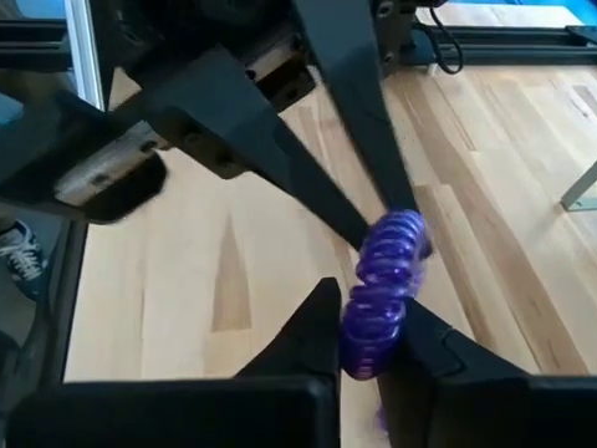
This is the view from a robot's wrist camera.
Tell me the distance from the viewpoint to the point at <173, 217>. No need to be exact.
377 millimeters
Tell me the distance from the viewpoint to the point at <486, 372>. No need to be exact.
57 millimeters
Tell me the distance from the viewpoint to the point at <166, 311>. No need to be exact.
324 millimeters
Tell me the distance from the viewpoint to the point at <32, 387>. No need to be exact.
283 millimeters
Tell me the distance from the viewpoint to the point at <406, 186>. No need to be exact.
106 millimeters
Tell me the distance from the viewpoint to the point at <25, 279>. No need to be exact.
1158 millimeters
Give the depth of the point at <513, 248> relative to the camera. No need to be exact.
384 millimeters
